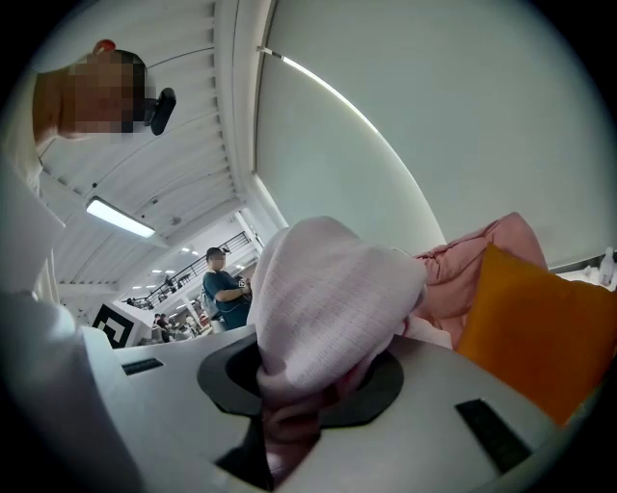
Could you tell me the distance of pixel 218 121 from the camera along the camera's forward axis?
4.149ft

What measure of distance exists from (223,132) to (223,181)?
3.164ft

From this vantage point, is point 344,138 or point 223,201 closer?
point 344,138

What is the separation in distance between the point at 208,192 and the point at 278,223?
4.659 feet

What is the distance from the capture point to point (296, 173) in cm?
134.1

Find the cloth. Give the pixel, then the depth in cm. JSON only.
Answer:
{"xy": [327, 298], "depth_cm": 7.0}

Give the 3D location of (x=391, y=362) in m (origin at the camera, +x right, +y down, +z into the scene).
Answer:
(0.040, 0.055, 0.052)

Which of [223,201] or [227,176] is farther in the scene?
[223,201]

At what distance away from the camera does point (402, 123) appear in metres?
0.458

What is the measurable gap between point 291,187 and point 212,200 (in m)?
1.872

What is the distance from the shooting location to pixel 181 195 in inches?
70.04

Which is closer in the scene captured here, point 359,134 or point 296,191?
point 359,134

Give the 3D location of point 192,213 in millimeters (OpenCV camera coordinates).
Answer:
(-2132, -603, 2270)

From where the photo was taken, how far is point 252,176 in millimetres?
2115

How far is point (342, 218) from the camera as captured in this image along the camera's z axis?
3.943 ft

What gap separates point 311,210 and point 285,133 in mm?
785

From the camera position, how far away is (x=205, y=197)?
2227mm

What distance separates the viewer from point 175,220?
167.7 cm
